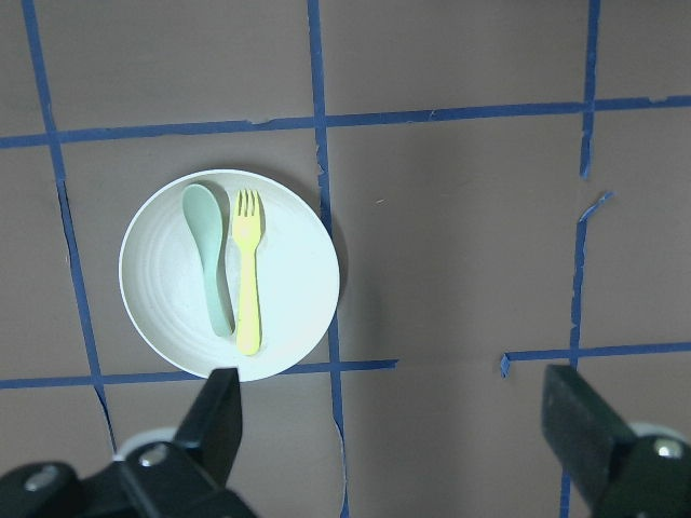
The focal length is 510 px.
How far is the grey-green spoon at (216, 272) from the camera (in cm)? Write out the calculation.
Real size ≈ 14.2 cm
Opposite edges: (195, 184), (231, 332)
Size in pixels = sqrt((231 - 195)^2 + (332 - 184)^2) = 152 px
Distance from the camera = focal length * real size / size in pixels = 510 * 14.2 / 152 = 47.6 cm
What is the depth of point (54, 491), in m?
0.089
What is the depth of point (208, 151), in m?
0.456
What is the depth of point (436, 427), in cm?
52.3
